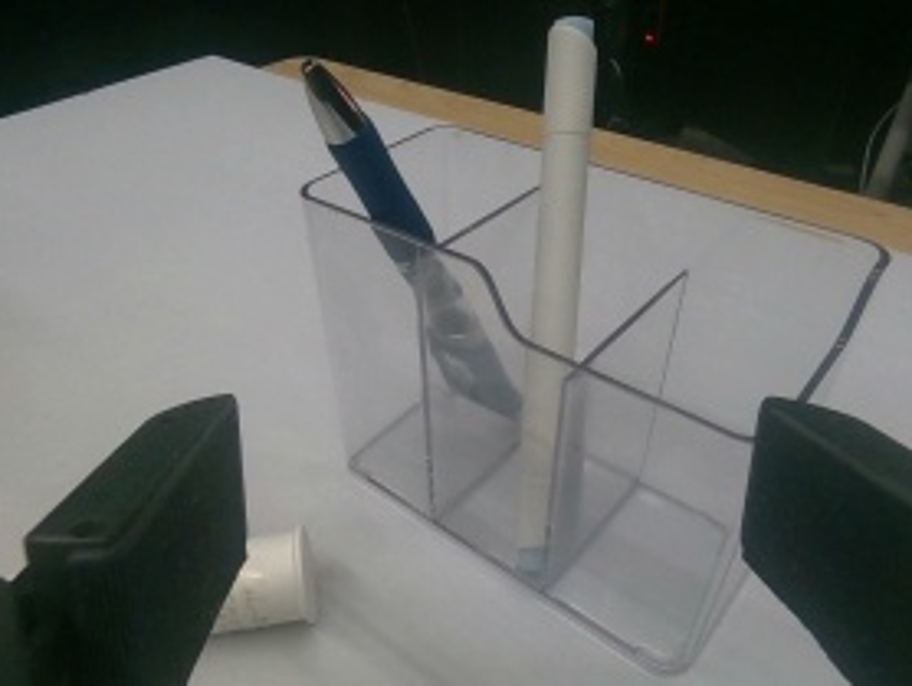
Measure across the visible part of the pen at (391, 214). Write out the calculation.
Actual span ~ 8.8 cm
Edges: (309, 59), (496, 413)
Apparent span = sqrt((496 - 309)**2 + (413 - 59)**2) = 400 px
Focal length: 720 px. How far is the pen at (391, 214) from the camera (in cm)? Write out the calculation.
Distance = focal length * actual span / apparent span = 720 * 8.8 / 400 = 15.8 cm
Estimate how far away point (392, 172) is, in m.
0.159
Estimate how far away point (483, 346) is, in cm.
16.4
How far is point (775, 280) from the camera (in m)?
0.171
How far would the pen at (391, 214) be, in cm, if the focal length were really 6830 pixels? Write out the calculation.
Distance = focal length * actual span / apparent span = 6830 * 8.8 / 400 = 150.3 cm
